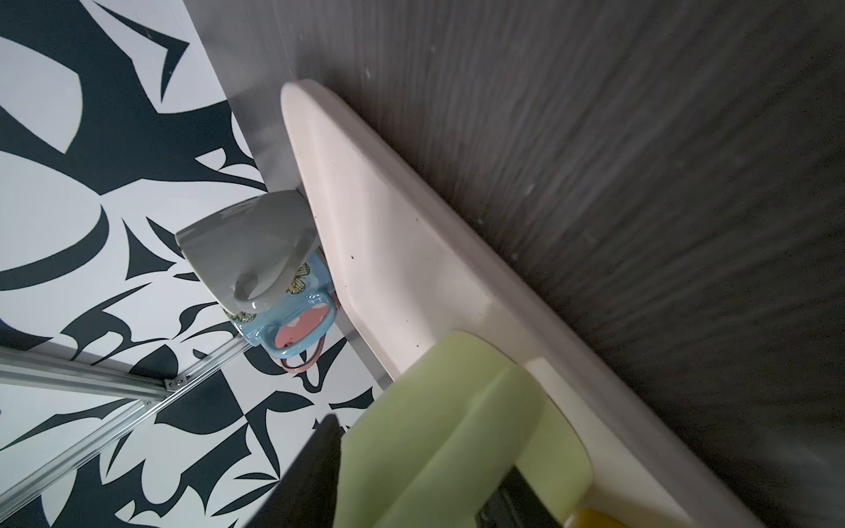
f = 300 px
Which way, left or right, should the grey mug @ (237, 246) be dragged across the image to reach the cream plastic tray @ (412, 255)?
Right

For reaching the blue butterfly-print mug @ (296, 331), does the grey mug @ (237, 246) go up or down in the picture?
Down

For the grey mug @ (237, 246) to reach the cream plastic tray @ (412, 255), which depth direction relative to the camera is needed: farther or closer?
Closer

With the gripper held still, would the blue butterfly-print mug @ (296, 331) need to move right to line up with it? Answer yes or no.
Yes

